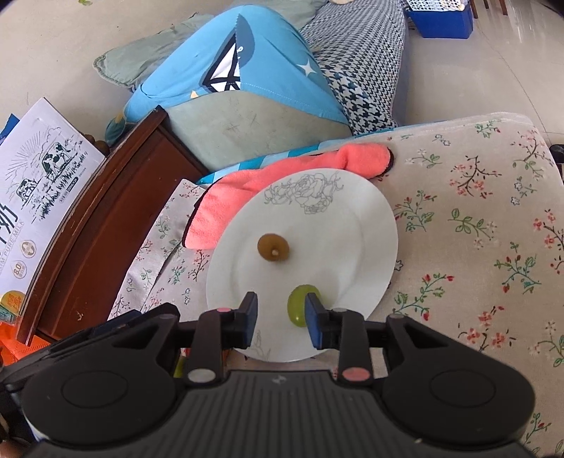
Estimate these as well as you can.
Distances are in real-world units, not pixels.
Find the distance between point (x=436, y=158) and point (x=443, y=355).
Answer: 244 millimeters
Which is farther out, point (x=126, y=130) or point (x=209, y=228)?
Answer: Point (x=126, y=130)
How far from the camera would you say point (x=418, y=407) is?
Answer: 41 millimeters
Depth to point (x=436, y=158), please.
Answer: 234 millimeters
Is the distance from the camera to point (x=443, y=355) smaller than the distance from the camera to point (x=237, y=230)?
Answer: Yep
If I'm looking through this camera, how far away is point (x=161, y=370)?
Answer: 55 millimeters
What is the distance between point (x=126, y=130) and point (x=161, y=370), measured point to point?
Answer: 643 millimeters
